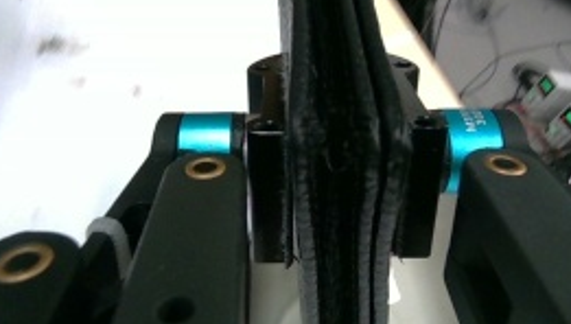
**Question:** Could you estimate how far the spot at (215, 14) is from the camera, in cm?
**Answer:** 41.1 cm

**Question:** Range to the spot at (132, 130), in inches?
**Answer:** 12.2 in

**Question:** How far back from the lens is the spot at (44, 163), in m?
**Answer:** 0.278 m

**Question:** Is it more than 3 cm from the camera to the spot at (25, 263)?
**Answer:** Yep

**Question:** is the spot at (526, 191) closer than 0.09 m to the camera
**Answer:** Yep

